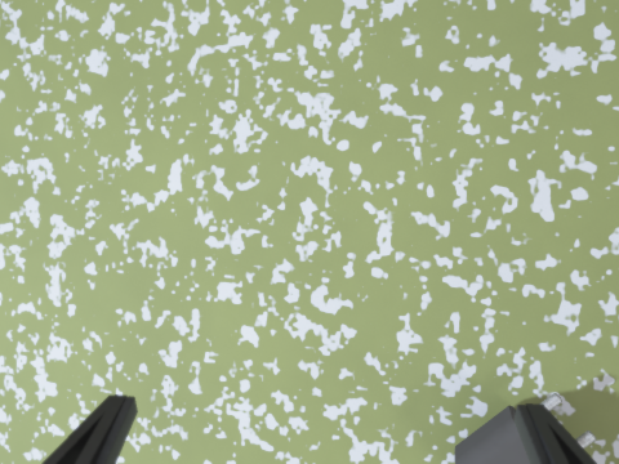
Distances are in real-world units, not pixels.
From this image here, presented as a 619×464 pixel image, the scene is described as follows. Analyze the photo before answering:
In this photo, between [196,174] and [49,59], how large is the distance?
104 mm

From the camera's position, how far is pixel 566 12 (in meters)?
0.222

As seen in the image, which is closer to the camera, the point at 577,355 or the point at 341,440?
the point at 577,355

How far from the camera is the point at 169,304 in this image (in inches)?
10.82

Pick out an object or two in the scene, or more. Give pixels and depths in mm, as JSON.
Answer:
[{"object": "plug", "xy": [503, 440], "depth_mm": 211}]

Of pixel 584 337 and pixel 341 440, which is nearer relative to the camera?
pixel 584 337

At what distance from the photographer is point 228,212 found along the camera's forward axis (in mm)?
265

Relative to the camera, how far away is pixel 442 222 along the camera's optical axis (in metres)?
0.238

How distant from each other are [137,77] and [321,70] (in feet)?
0.314

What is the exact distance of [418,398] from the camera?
0.243m

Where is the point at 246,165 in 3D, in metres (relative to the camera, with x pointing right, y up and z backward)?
(-0.030, 0.032, -0.262)

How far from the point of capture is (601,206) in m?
0.221

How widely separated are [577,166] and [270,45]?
14.8cm

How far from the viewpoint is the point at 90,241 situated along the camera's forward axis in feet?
0.938

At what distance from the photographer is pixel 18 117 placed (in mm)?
295

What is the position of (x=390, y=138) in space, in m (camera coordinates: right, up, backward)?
(0.036, 0.042, -0.243)

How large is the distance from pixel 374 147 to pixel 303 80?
0.152 feet
